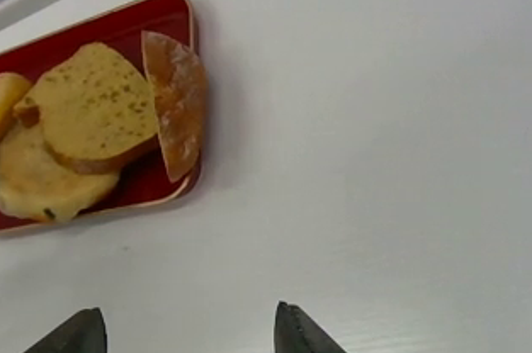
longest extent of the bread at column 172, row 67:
3.3 inches
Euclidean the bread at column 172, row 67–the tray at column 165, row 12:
3.7 inches
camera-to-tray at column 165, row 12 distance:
20.0 inches
